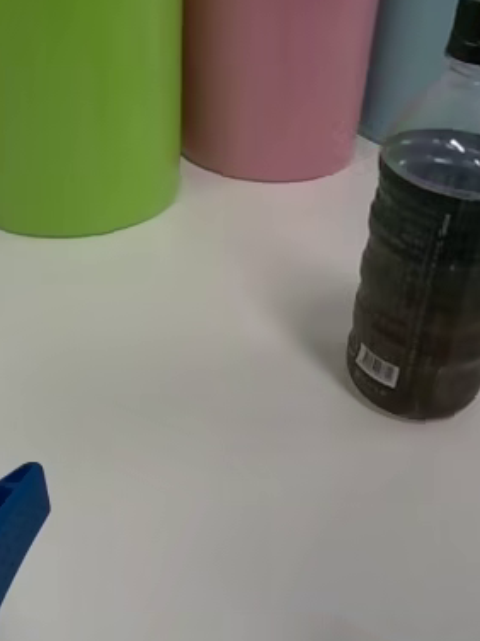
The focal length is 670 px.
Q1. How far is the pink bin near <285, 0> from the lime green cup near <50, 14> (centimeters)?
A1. Best guess: 15.4 cm.

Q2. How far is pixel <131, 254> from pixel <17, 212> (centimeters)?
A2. Best guess: 7.5 cm.

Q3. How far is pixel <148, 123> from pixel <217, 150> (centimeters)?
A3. Best guess: 9.3 cm.

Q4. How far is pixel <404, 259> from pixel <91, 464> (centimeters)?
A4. Best guess: 15.7 cm.

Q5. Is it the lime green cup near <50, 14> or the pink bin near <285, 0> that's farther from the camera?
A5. The pink bin, it's more distant.

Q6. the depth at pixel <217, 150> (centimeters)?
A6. 50.0 cm.

